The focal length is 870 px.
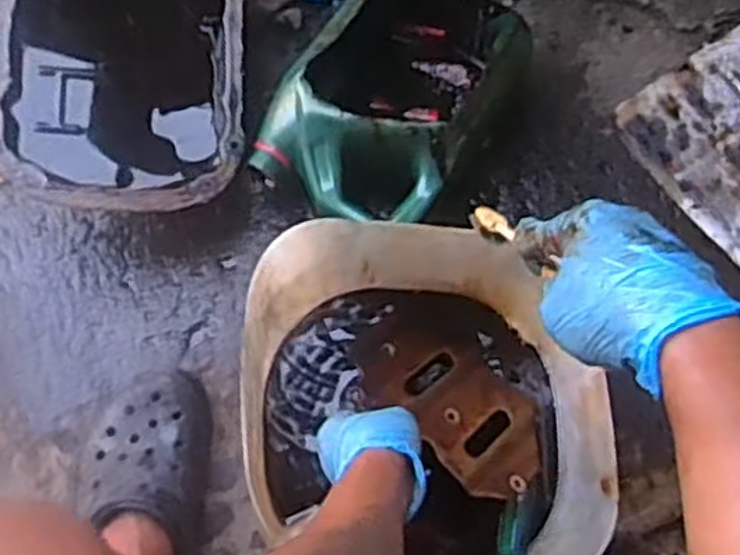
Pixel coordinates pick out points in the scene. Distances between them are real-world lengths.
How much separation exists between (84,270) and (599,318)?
2.048 ft

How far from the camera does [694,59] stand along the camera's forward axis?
0.972m

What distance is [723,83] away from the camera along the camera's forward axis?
3.108 feet

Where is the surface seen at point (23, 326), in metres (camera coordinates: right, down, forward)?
(-0.320, 0.045, 0.861)

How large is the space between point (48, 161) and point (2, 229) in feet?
0.437

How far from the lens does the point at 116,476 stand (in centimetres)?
75.4

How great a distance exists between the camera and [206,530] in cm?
79.1

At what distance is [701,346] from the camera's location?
34.8cm

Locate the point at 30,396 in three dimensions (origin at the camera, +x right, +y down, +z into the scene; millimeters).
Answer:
(-305, 108, 840)

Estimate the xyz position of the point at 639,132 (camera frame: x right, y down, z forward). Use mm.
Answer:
(306, -165, 947)

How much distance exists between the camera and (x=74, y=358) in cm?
85.0

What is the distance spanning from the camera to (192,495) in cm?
77.7

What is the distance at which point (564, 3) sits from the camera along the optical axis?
100.9 centimetres

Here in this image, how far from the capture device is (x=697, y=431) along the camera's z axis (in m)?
0.343
